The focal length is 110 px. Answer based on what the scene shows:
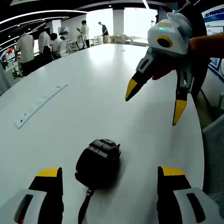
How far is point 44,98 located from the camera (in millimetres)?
385

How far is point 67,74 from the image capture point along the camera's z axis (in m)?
0.543

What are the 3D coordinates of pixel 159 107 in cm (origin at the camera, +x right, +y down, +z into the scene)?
(16.0, -1.8, 33.2)

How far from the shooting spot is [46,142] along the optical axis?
233 millimetres

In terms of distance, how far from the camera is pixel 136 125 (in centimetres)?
27.6

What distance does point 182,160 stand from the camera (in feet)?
0.630

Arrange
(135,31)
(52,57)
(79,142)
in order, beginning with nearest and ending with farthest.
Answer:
1. (79,142)
2. (52,57)
3. (135,31)

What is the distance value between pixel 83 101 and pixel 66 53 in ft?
10.474

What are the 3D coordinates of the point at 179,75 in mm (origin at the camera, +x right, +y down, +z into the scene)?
(126, -69, 160)

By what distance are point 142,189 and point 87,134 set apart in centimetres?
17.9

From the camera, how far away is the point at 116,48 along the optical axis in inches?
46.08

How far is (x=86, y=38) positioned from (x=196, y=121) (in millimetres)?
3987

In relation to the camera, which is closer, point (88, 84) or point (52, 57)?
point (88, 84)

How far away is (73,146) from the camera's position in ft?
0.754

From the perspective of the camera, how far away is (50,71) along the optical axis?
0.635 meters

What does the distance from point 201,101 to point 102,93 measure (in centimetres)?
246.2

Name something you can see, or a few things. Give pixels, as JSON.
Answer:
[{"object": "blue wall poster", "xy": [216, 12]}]

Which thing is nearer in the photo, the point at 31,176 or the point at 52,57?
the point at 31,176
